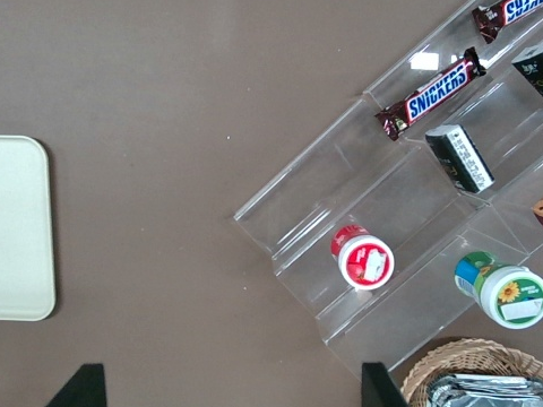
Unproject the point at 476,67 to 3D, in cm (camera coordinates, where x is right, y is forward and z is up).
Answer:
(22.9, 51.1, 15.2)

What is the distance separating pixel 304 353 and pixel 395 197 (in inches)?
10.04

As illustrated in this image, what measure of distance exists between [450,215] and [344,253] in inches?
10.28

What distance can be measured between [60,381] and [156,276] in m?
0.221

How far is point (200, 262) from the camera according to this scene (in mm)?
621

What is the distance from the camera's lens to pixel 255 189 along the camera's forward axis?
0.606m

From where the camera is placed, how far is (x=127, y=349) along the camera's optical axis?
0.643 metres

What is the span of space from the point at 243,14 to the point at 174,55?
103 mm

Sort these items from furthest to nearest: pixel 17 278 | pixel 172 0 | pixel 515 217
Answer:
pixel 17 278 → pixel 172 0 → pixel 515 217

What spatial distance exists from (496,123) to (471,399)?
366 millimetres

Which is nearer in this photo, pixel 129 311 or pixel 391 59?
pixel 391 59

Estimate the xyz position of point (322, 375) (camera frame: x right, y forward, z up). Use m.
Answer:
(0.074, 0.645, -0.249)

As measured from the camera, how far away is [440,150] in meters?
0.468

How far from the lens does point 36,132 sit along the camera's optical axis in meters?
0.600

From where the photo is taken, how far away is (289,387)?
64.8 cm

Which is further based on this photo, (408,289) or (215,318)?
(215,318)

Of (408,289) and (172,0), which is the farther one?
(172,0)

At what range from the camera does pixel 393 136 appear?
1.735 ft

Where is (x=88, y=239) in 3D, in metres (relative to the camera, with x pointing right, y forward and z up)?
(-0.253, 0.619, -0.050)

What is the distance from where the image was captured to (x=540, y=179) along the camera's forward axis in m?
0.568

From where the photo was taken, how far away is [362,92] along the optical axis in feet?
1.922

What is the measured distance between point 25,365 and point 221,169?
0.412 metres

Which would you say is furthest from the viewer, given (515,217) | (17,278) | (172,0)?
(17,278)
